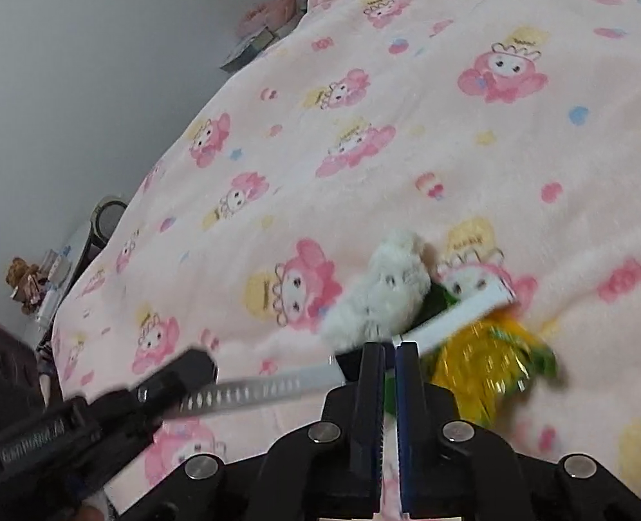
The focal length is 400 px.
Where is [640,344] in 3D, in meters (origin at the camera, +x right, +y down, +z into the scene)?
(0.176, 0.050, 0.165)

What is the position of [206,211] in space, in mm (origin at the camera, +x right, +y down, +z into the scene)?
(-153, -63, 510)

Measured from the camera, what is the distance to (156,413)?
15.8 centimetres

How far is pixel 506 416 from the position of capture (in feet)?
0.645

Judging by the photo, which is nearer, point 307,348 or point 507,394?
point 507,394

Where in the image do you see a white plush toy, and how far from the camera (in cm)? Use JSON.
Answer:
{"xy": [387, 299], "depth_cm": 26.1}

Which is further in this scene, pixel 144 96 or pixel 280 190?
pixel 144 96

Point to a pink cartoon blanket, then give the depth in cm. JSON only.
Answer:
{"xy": [522, 67], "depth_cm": 29.6}

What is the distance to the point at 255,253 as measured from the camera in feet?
1.264

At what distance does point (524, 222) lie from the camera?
0.250 metres

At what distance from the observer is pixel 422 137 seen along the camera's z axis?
0.347 m

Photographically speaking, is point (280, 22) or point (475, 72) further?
point (280, 22)

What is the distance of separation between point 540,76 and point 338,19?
40.0 cm

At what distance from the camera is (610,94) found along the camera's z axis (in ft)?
0.755

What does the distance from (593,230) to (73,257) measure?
1.629 metres

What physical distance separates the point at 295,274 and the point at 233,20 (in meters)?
2.106

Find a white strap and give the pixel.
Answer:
[277, 383]

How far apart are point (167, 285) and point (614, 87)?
1.645 feet

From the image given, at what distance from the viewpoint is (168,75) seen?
1.812 meters

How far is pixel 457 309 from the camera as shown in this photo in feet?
0.801
